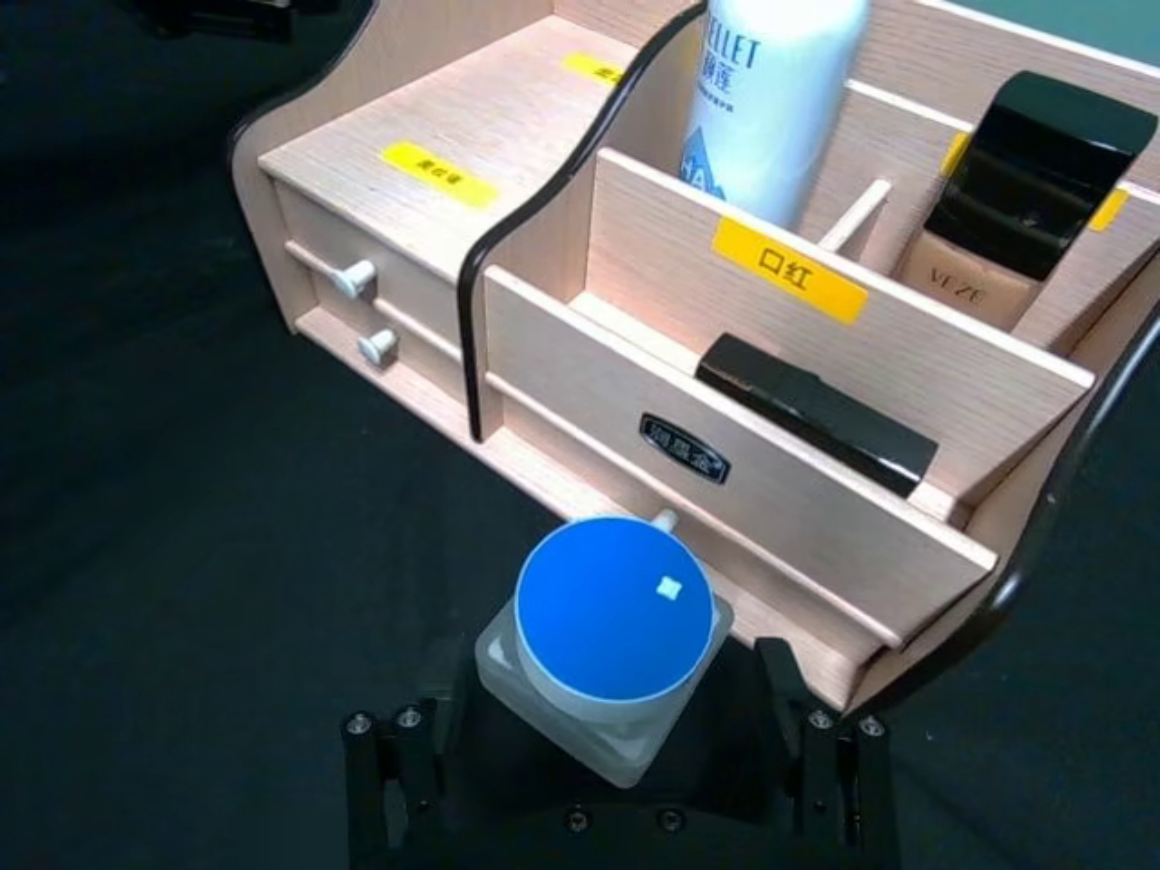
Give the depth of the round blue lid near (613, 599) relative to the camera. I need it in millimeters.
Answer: 192 millimeters, roughly.
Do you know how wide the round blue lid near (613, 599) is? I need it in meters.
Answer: Just about 0.053 meters.
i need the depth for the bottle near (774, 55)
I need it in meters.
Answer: Roughly 0.189 meters.
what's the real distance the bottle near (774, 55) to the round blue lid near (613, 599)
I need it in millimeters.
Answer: About 152 millimeters.
